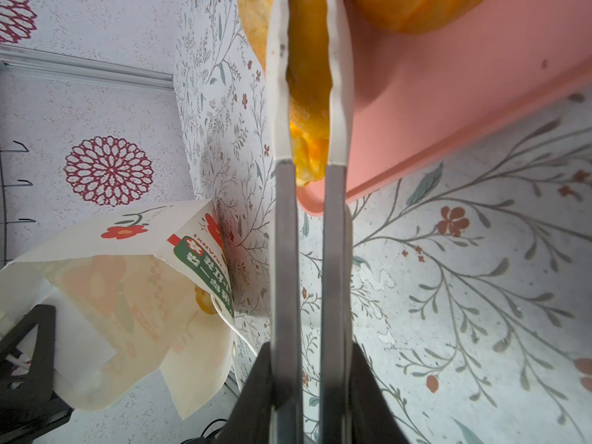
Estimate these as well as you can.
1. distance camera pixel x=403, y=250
14.7 cm
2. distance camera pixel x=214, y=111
42.3 cm
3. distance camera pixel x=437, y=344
13.6 cm
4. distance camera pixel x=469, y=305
11.9 cm
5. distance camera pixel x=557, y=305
9.1 cm
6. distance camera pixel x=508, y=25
8.9 cm
